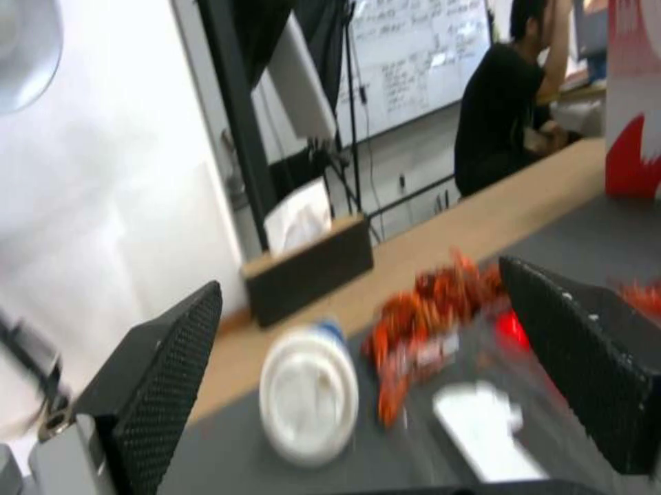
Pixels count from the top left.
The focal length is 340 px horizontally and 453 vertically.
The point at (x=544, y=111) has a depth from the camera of 155 cm.
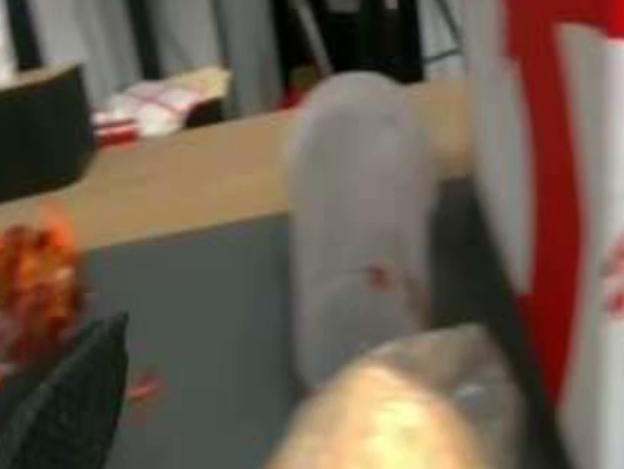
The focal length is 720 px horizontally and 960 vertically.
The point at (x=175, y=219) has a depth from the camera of 58 cm.
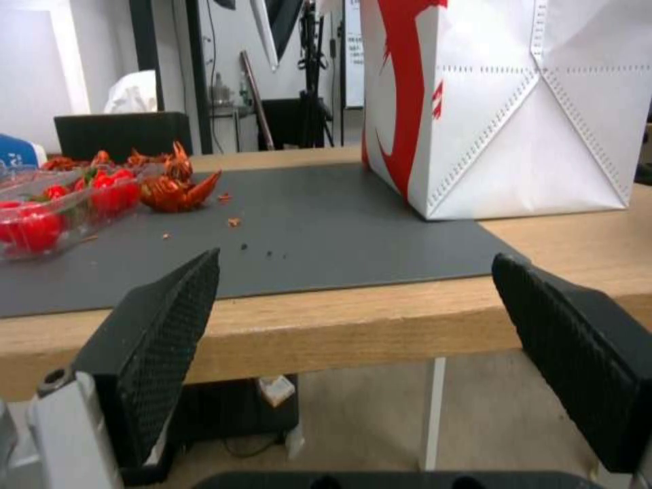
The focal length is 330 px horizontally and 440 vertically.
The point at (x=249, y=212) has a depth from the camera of 34 cm.
